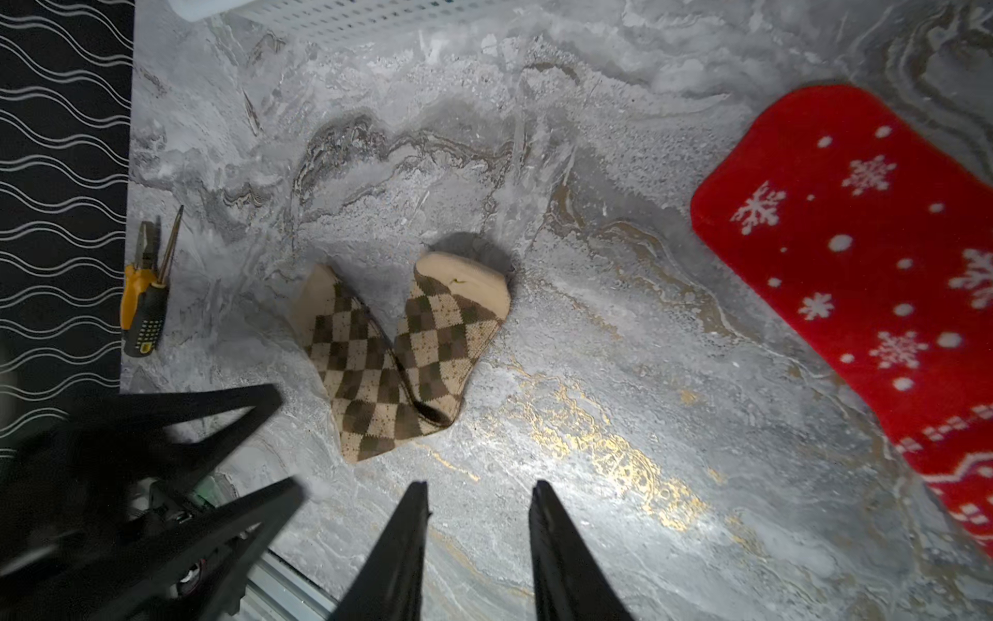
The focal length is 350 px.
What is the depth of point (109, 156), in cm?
51.8
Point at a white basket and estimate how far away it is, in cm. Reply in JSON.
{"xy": [332, 22], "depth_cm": 26.4}
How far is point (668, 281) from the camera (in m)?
0.191
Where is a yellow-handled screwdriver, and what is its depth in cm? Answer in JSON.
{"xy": [146, 281], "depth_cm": 43.8}
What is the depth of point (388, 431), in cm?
26.0
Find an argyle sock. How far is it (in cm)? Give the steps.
Position in the image: (460, 298)
Endpoints: (411, 391), (474, 263)
Apparent size = √((474 - 411)² + (391 - 263)²) = 143 px
Actual size ≈ 10.0 cm
Depth = focal length · actual size / apparent size = 350 · 10.0 / 143 = 24.5 cm
